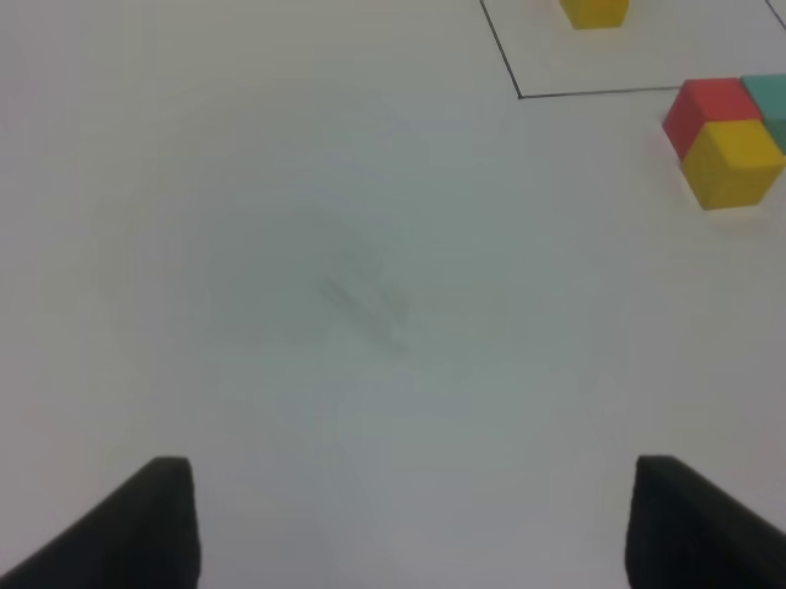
Q1. Compute the displacement from the fingertips to the teal cube @ (x=765, y=88) in the end-effector frame. In millimetres, please. Digits only. Count right and down and forward as positive.
A1. [215, -16, 355]

Q2. Compute the x-y correction (end-effector frame, no approach) needed to point the gripper at the red cube @ (x=705, y=101). In millimetres, please. Digits only. Positive means right and down.
A2. [178, -10]

Q3. Determine the left-right offset of the yellow cube @ (x=732, y=162) from the fingertips. In millimetres, please. Digits only. Positive means right.
A3. 185

Q4. From where this photo was taken, how far away is the yellow cube @ (x=732, y=162) (millimetres)? Digits only.
A4. 421

